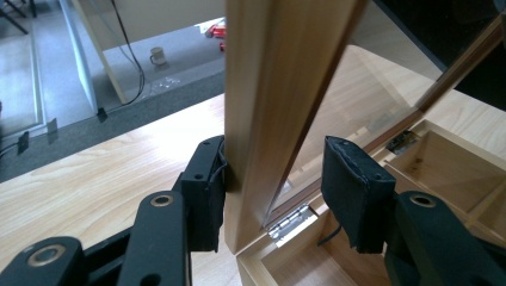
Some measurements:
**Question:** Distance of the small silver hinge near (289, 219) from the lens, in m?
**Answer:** Approximately 0.191 meters

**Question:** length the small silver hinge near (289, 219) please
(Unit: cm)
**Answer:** Approximately 3.5 centimeters

